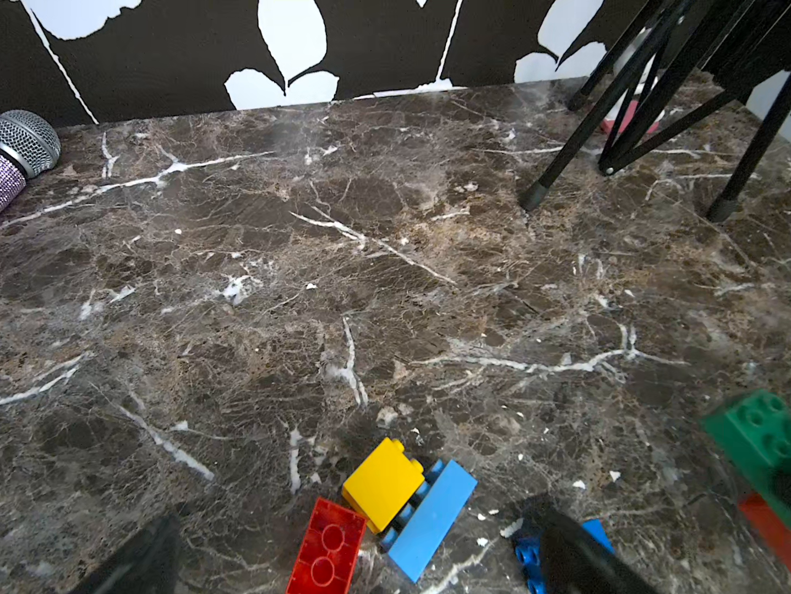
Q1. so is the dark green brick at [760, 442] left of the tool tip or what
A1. No.

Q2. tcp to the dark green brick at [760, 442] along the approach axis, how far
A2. 0.085 meters or so.

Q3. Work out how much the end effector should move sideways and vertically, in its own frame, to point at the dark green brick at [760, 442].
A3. The gripper should go 0.216 meters right and 0.054 meters down.

